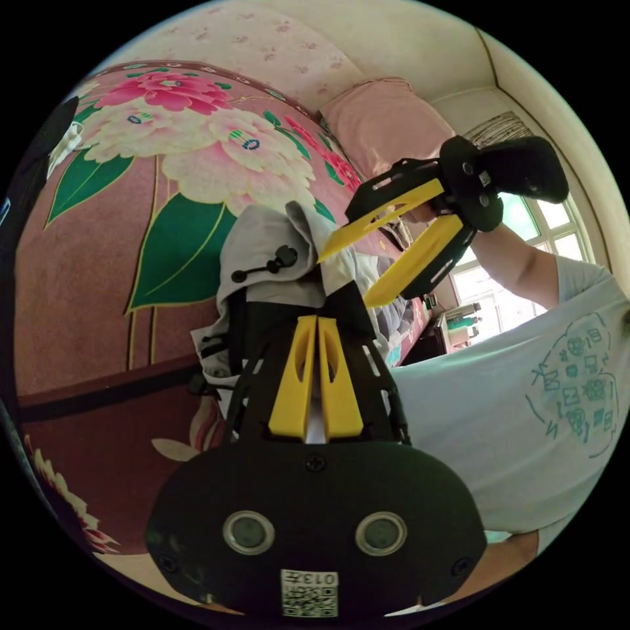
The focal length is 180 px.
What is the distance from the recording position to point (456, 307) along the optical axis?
54.66 inches

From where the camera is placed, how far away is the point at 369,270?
42.6cm

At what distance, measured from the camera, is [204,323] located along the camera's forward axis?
0.193 m

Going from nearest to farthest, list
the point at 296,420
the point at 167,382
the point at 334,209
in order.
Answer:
the point at 296,420 < the point at 167,382 < the point at 334,209

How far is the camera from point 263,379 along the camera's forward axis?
0.259 ft

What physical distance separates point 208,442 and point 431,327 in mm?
1308

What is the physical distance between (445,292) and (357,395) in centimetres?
181.6

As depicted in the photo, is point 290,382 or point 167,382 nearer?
point 290,382

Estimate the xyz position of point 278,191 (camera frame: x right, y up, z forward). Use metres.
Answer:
(-0.092, 0.309, 0.373)

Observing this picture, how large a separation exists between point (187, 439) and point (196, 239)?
0.248 meters

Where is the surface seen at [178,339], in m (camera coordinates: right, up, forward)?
(-0.150, -0.020, 0.167)

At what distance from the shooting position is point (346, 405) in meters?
0.069

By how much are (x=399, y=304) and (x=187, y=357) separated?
54.2cm

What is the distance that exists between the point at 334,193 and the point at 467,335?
1.359 meters

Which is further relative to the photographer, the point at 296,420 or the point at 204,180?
the point at 204,180

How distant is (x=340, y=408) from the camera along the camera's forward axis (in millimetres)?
68

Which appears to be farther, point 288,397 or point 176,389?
point 176,389

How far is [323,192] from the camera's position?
0.551 m

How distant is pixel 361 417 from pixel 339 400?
0.037 feet

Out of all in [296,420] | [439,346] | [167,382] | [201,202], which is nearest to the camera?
[296,420]

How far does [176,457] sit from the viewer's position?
0.411 ft

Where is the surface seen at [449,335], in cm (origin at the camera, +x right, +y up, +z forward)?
(104.0, -11.4, 123.1)

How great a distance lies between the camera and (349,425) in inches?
2.45
